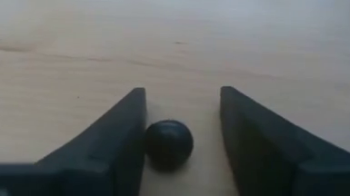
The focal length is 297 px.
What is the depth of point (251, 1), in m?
0.141
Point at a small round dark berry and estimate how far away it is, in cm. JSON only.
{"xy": [167, 144], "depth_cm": 8.3}
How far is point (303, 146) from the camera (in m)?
0.065
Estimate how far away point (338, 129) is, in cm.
9.5
